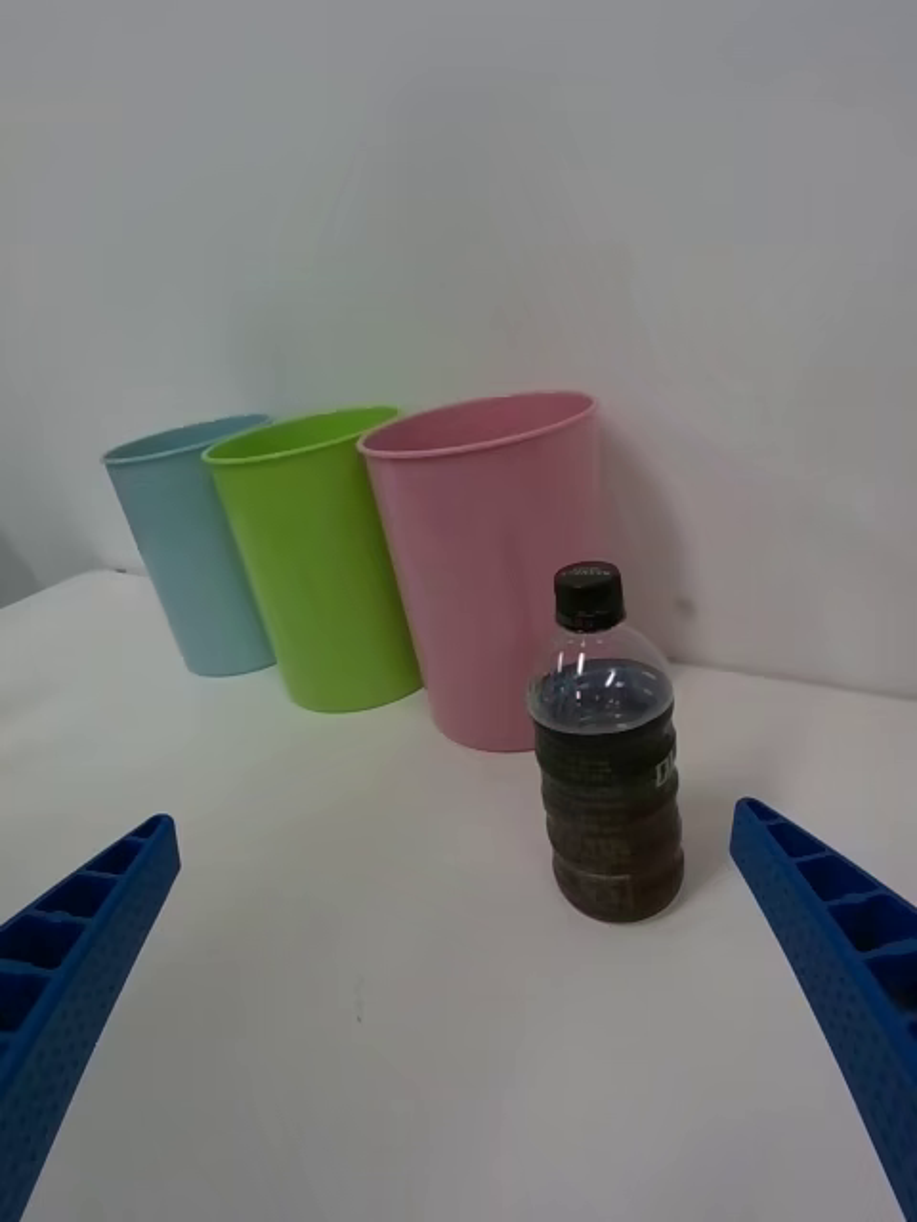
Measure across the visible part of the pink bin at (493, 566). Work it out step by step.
Physical size ≈ 14.8 cm
Edge pixels: (403, 601), (609, 544)
Size in pixels = √((609 − 403)² + (601 − 544)²) = 214 px
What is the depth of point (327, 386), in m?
0.707
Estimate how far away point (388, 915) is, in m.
0.415
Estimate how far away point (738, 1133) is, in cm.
28.3
